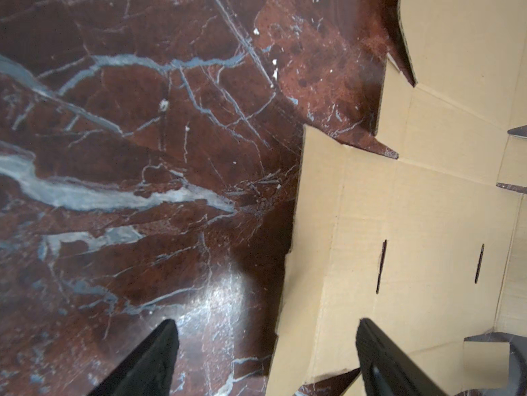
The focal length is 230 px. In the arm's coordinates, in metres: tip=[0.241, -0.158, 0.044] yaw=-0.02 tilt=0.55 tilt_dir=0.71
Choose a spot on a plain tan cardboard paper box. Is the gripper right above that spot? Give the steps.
Plain tan cardboard paper box: pixel (402, 225)
Spot straight below the gripper: (236, 291)
Offset right in the image ~ 0.135 m
Offset up in the image ~ 0.024 m
Image right, in the arm's axes = (cos(yaw), sin(yaw)) = (cos(-0.02), sin(-0.02)) = (1.000, -0.020)
Image up, in the arm's axes = (-sin(yaw), cos(yaw)) = (0.020, 1.000)
Move = offset right * image right + offset up * image up = 0.135 * (1.000, -0.020) + 0.024 * (0.020, 1.000) = (0.135, 0.021) m
New position = tip + move = (0.241, -0.158) + (0.135, 0.021) = (0.376, -0.137) m
Length of the move = sqrt(0.135**2 + 0.021**2) = 0.137 m
Lined up (within 0.02 m)? 0.137 >= 0.02, so no
